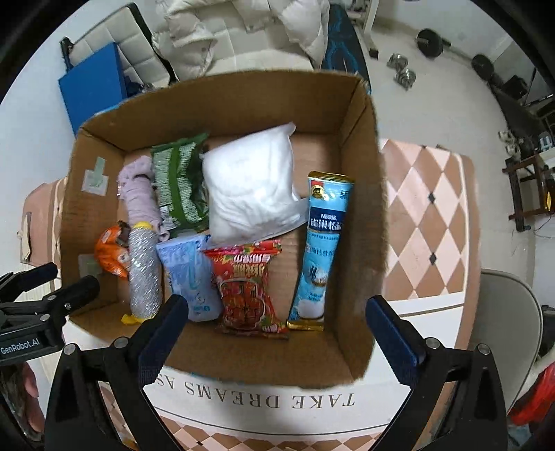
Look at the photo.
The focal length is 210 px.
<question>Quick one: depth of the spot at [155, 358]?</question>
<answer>That's 6.8 centimeters.</answer>
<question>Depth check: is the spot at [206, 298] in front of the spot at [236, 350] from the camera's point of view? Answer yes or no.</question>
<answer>no</answer>
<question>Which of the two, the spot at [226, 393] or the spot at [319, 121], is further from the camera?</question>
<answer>The spot at [226, 393] is the farther one.</answer>
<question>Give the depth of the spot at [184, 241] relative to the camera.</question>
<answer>That's 20.8 centimeters.</answer>
